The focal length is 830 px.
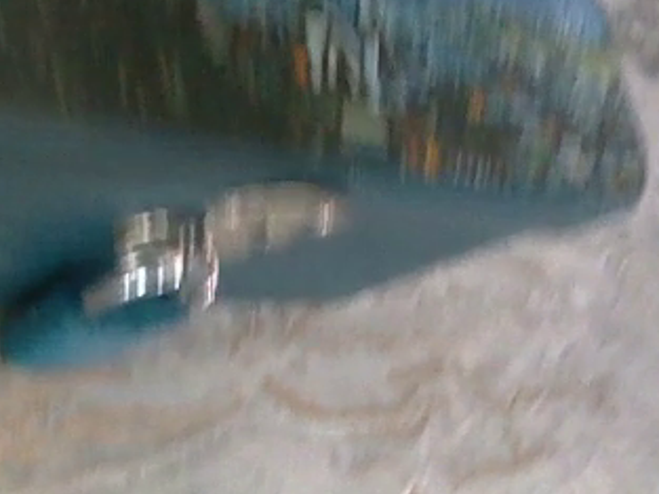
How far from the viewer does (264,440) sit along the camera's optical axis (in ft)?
0.57

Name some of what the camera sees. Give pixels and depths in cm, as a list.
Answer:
- padlock (110, 301): 12.1 cm

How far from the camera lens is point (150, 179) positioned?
9.2 cm

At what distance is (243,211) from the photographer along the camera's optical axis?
0.10 meters

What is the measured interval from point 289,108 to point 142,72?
2.0 centimetres

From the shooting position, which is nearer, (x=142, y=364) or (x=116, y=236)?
(x=116, y=236)

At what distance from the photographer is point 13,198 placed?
9.0 cm

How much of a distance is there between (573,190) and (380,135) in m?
0.04

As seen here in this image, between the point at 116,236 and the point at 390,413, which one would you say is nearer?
the point at 116,236

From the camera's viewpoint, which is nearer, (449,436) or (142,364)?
(142,364)

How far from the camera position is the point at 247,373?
0.583 feet

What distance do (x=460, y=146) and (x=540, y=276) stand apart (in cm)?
15.7

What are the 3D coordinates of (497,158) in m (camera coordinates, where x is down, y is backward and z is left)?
(-0.013, -0.127, -0.025)

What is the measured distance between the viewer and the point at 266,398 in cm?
17.9

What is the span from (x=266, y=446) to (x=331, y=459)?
0.061 feet

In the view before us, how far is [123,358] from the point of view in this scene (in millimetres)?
158

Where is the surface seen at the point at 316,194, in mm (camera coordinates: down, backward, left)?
(-7, -107, 2)

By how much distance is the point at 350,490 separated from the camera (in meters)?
0.19
